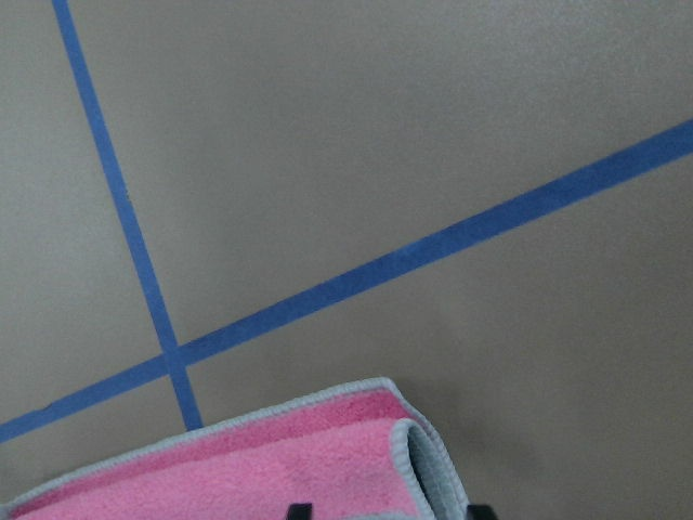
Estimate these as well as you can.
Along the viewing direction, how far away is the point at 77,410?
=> I'd estimate 26.2 centimetres.
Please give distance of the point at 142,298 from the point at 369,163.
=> It's about 13.2 centimetres.
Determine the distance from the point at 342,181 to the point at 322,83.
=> Best guess: 4.3 centimetres.
